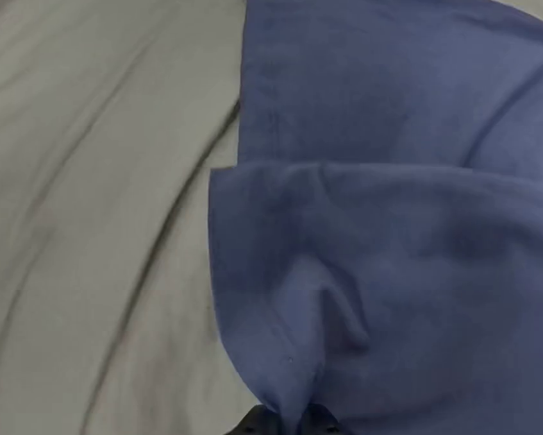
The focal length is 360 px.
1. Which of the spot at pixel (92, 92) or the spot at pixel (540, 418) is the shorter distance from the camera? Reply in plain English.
I'd say the spot at pixel (540, 418).
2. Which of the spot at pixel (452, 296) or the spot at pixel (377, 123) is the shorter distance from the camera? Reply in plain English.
I'd say the spot at pixel (452, 296).
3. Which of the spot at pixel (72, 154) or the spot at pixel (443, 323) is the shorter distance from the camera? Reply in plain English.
I'd say the spot at pixel (443, 323).
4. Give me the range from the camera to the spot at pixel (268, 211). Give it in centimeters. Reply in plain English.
Depth: 15.5 centimeters.
